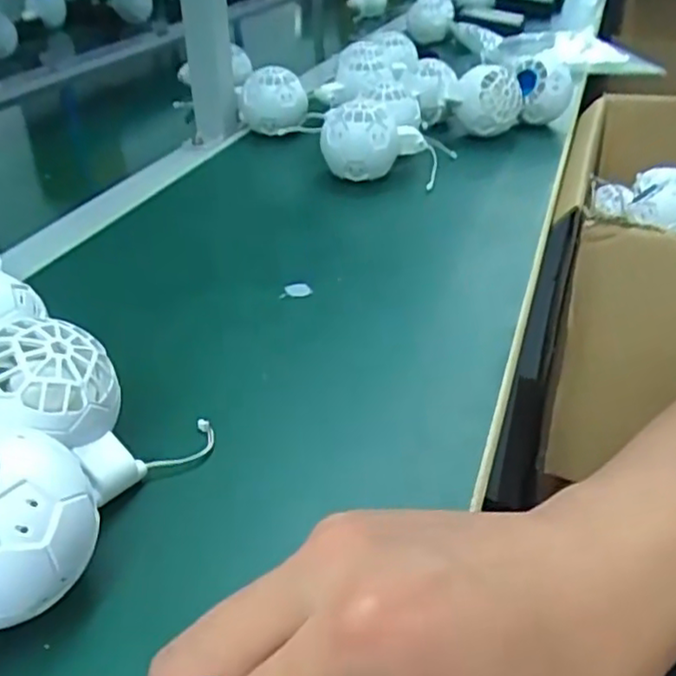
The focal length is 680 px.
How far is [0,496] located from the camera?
203 millimetres

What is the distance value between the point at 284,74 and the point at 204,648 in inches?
21.88

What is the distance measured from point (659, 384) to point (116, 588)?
1.379ft

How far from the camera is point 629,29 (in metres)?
2.52

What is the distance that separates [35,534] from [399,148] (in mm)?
435

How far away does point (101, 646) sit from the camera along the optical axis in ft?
0.77

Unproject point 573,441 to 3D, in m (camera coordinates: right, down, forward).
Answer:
(0.187, 0.082, 0.535)

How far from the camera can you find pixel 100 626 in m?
0.24

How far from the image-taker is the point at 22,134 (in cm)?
238.0

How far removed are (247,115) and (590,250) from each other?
1.151ft

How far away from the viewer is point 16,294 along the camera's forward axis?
1.020ft

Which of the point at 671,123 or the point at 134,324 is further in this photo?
the point at 671,123

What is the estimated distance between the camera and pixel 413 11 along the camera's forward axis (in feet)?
3.40

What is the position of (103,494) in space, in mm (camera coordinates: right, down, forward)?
(-92, 61, 265)

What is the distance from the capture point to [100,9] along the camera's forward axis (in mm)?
1179

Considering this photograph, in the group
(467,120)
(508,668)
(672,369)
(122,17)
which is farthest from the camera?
(122,17)

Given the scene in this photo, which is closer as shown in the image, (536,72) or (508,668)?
(508,668)

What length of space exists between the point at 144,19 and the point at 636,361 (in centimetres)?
107.0

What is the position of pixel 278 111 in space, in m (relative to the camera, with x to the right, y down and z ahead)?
(-0.056, -0.212, 0.632)

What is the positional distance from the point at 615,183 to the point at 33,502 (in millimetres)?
730

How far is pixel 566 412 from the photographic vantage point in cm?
52.7

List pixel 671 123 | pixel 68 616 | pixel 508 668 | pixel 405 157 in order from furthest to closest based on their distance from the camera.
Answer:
pixel 671 123, pixel 405 157, pixel 68 616, pixel 508 668

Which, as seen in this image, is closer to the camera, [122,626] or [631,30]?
[122,626]
